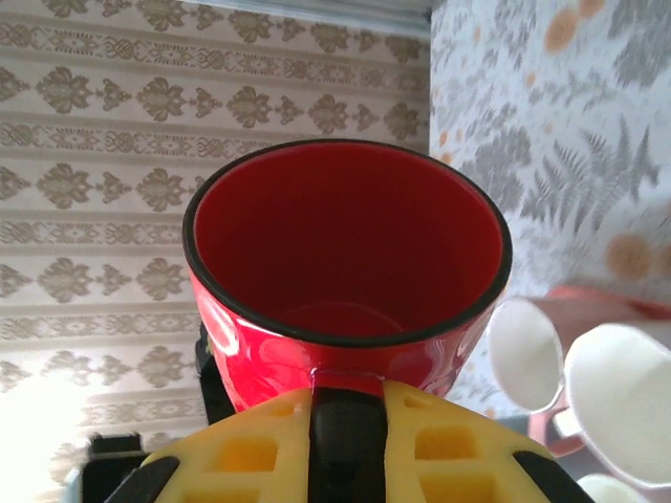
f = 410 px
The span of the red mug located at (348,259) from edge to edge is 80 mm.
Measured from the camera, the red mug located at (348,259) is 167 mm away.
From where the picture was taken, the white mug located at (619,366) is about 254 mm away.
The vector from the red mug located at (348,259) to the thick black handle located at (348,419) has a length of 96 mm.
